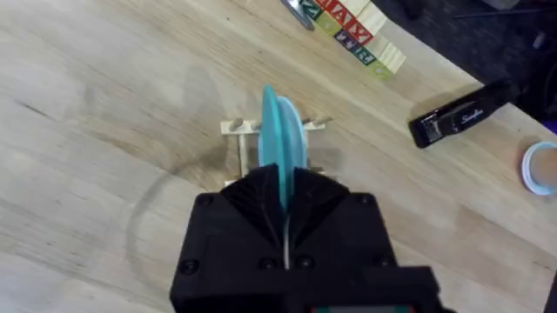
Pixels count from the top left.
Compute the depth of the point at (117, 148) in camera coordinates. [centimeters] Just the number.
34.1
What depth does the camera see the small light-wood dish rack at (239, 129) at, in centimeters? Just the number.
35.9
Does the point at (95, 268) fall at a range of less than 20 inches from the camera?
yes
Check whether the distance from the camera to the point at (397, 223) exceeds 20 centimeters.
yes
